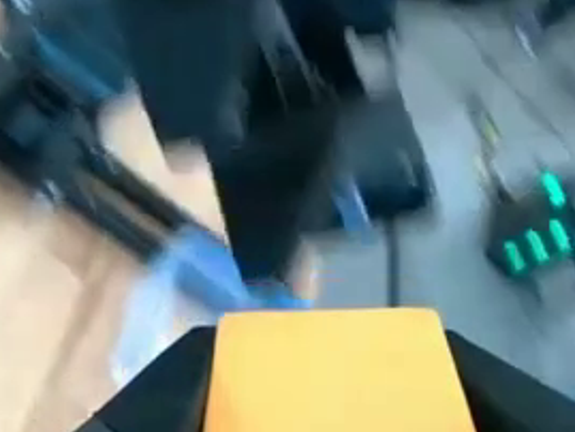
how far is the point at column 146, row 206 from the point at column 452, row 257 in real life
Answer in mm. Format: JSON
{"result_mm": 2645}
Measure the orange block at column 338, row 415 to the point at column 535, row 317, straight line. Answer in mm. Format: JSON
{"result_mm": 3674}
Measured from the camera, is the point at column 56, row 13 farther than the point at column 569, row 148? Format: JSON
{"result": false}
